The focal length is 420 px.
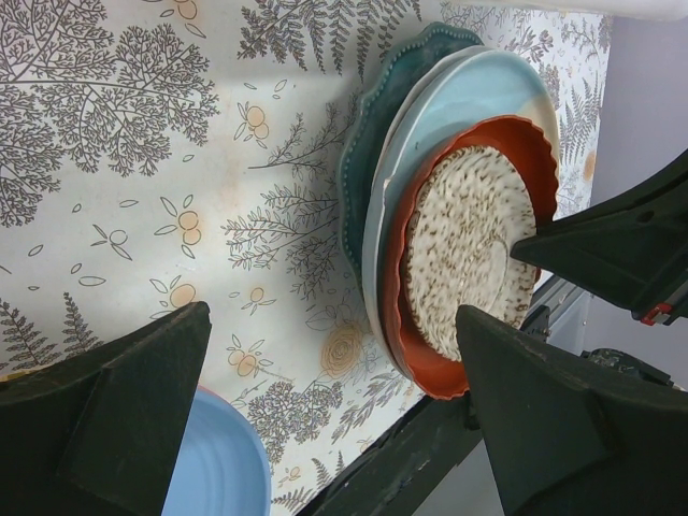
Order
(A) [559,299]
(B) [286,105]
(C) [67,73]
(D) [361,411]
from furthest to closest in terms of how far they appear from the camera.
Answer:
(A) [559,299] → (D) [361,411] → (B) [286,105] → (C) [67,73]

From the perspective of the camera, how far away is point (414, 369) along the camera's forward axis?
9.01 inches

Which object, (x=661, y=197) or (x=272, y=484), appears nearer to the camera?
(x=661, y=197)

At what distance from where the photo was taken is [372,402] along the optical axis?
33.4cm

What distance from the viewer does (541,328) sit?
1.861ft

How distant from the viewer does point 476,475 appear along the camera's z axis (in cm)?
53.7

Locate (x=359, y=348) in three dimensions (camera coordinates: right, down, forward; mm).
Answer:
(17, 63, 307)

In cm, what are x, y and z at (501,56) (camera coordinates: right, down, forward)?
(9.3, -11.5, 23.4)

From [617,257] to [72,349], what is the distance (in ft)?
0.98

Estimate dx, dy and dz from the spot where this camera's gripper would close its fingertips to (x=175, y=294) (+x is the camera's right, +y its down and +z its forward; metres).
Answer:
(-0.075, -0.003, 0.051)

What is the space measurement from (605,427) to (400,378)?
0.30 m

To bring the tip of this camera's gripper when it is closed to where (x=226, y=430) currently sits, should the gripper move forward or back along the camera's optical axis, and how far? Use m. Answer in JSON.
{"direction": "forward", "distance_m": 0.034}

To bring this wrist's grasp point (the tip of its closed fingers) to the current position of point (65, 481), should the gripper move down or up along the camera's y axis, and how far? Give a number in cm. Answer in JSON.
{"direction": "down", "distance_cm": 2.0}

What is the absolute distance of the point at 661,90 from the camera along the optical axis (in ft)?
1.73

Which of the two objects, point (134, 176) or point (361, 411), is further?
point (361, 411)

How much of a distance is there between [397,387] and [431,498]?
19.2cm

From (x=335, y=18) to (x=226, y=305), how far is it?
16.5 cm

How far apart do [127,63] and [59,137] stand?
0.04 meters

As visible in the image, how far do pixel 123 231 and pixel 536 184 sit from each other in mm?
250

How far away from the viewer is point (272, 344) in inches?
9.81

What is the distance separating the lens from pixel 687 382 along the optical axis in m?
0.64

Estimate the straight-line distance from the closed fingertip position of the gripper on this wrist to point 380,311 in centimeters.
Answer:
6.6

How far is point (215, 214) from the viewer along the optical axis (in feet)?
0.67

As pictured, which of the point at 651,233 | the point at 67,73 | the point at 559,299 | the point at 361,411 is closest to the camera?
the point at 67,73

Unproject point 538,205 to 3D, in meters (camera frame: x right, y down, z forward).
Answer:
(0.139, -0.038, 0.287)

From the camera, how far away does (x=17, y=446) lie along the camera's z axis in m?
0.06

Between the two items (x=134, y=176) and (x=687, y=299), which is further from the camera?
(x=687, y=299)
